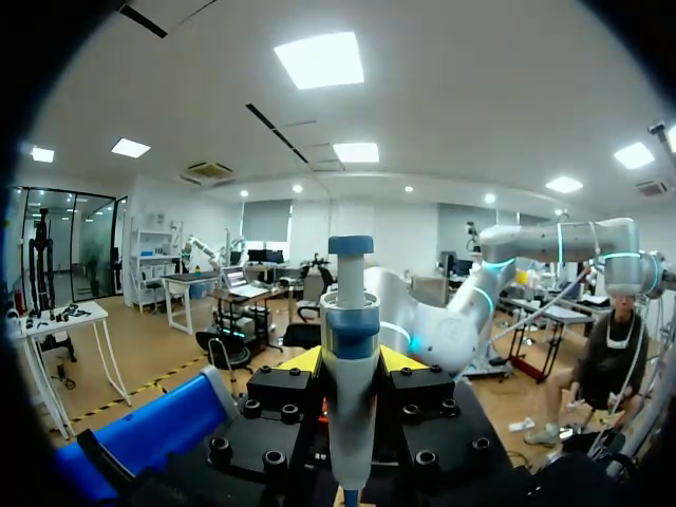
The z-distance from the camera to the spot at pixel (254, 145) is 261.0 cm.
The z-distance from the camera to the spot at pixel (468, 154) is 255.7 cm.
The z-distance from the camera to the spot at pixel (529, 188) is 307.6 cm.
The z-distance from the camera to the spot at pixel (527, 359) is 195.1 cm.
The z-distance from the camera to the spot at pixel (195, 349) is 204.7 cm.
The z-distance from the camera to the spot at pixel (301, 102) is 175.8 cm.
